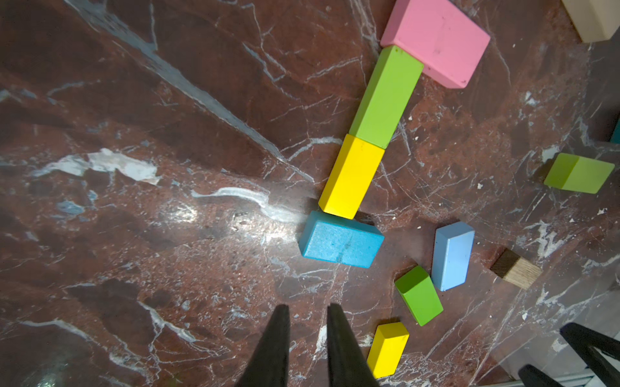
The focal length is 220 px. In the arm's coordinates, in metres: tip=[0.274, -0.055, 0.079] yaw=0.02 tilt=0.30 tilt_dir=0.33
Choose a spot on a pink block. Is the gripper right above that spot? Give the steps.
Pink block: pixel (429, 28)
Spot straight below the gripper: (281, 230)
Error right in the picture ≈ 0.085 m
Error up in the picture ≈ 0.116 m
Picture right, in the arm's axes = (cos(yaw), sin(yaw)) = (cos(0.02), sin(0.02)) = (1.000, 0.020)
Picture up, in the arm's axes = (-sin(yaw), cos(yaw)) = (-0.020, 1.000)
Move = error right · picture right + error up · picture up = 0.085 · (1.000, 0.020) + 0.116 · (-0.020, 1.000) = (0.083, 0.118) m
Goal = tip + move = (0.274, -0.055) + (0.083, 0.118) = (0.357, 0.063) m
Distance to move = √(0.083² + 0.118²) = 0.144 m
Lined up (within 0.02 m)? 0.144 ≥ 0.02, so no
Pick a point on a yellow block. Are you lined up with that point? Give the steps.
Yellow block: pixel (358, 160)
Spot straight below the gripper: (281, 230)
Error right in the picture ≈ 0.050 m
Error up in the picture ≈ 0.049 m
Picture right, in the arm's axes = (cos(yaw), sin(yaw)) = (cos(0.02), sin(0.02)) = (1.000, 0.020)
Picture up, in the arm's axes = (-sin(yaw), cos(yaw)) = (-0.020, 1.000)
Move = error right · picture right + error up · picture up = 0.050 · (1.000, 0.020) + 0.049 · (-0.020, 1.000) = (0.049, 0.050) m
Goal = tip + move = (0.274, -0.055) + (0.049, 0.050) = (0.323, -0.005) m
Distance to move = √(0.049² + 0.050²) = 0.070 m
Lined up (within 0.02 m)? 0.070 ≥ 0.02, so no
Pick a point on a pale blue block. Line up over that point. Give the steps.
Pale blue block: pixel (336, 239)
Spot straight below the gripper: (281, 230)
Error right in the picture ≈ 0.037 m
Error up in the picture ≈ -0.005 m
Picture right, in the arm's axes = (cos(yaw), sin(yaw)) = (cos(0.02), sin(0.02)) = (1.000, 0.020)
Picture up, in the arm's axes = (-sin(yaw), cos(yaw)) = (-0.020, 1.000)
Move = error right · picture right + error up · picture up = 0.037 · (1.000, 0.020) + (-0.005) · (-0.020, 1.000) = (0.037, -0.004) m
Goal = tip + move = (0.274, -0.055) + (0.037, -0.004) = (0.311, -0.059) m
Distance to move = √(0.037² + (-0.004)²) = 0.037 m
Lined up before moving (within 0.02 m)? 0.037 ≥ 0.02, so no
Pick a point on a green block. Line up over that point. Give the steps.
Green block: pixel (397, 71)
Spot straight below the gripper: (281, 230)
Error right in the picture ≈ 0.070 m
Error up in the picture ≈ 0.097 m
Picture right, in the arm's axes = (cos(yaw), sin(yaw)) = (cos(0.02), sin(0.02)) = (1.000, 0.020)
Picture up, in the arm's axes = (-sin(yaw), cos(yaw)) = (-0.020, 1.000)
Move = error right · picture right + error up · picture up = 0.070 · (1.000, 0.020) + 0.097 · (-0.020, 1.000) = (0.068, 0.098) m
Goal = tip + move = (0.274, -0.055) + (0.068, 0.098) = (0.342, 0.043) m
Distance to move = √(0.068² + 0.098²) = 0.119 m
Lined up before moving (within 0.02 m)? 0.119 ≥ 0.02, so no
